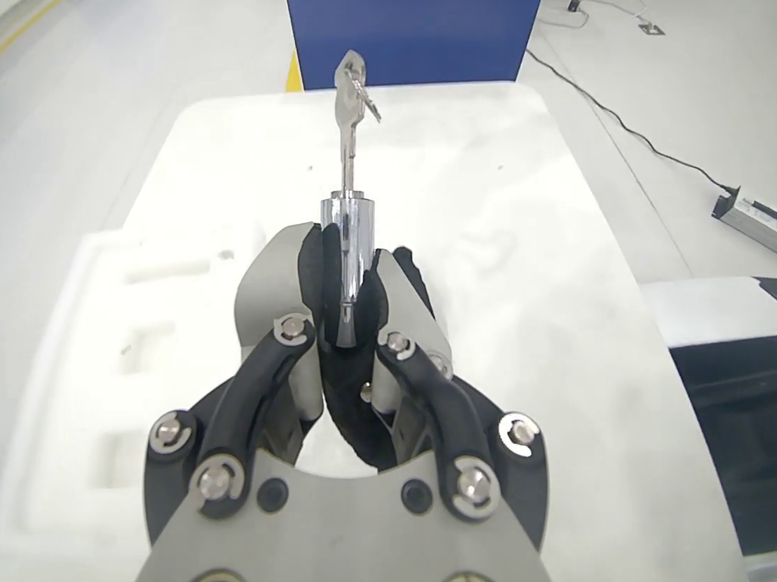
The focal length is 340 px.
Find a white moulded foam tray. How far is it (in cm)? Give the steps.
Position in the image: (140, 336)
Opposite edges: (76, 557), (175, 239)
Span in pixels = √((175 - 76)² + (557 - 239)²) = 333 px
Real span ≈ 28.3 cm
Depth = focal length · real span / span in pixels = 340 · 28.3 / 333 = 28.9 cm
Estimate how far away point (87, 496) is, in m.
0.242
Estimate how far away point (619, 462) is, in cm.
25.0
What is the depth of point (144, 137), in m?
1.519
